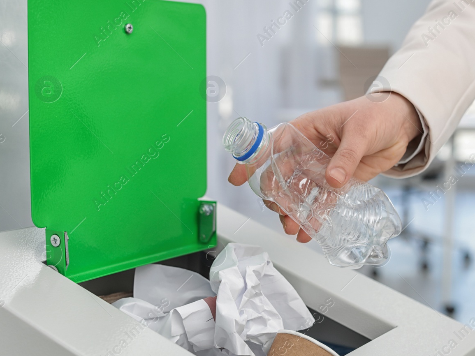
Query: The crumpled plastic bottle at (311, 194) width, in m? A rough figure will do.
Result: 0.06
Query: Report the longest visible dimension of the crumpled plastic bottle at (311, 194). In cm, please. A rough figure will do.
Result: 18
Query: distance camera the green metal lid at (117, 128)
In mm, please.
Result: 705
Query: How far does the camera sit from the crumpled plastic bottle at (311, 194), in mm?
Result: 749
